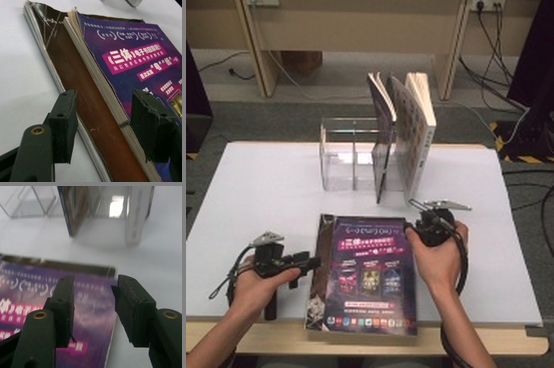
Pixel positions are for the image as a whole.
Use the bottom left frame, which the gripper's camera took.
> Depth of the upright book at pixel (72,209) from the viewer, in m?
0.201 m
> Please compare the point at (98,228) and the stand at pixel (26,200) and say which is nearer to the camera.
The point at (98,228)
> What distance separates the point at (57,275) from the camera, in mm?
189 mm
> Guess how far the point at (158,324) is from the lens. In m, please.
0.067 m
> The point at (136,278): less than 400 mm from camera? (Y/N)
Y
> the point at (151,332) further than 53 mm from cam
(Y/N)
Y
